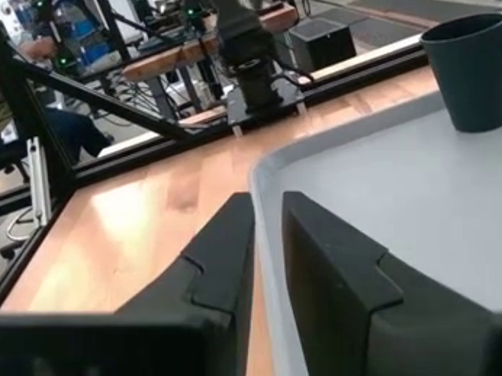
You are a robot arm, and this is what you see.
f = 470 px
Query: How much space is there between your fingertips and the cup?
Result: 41 cm.
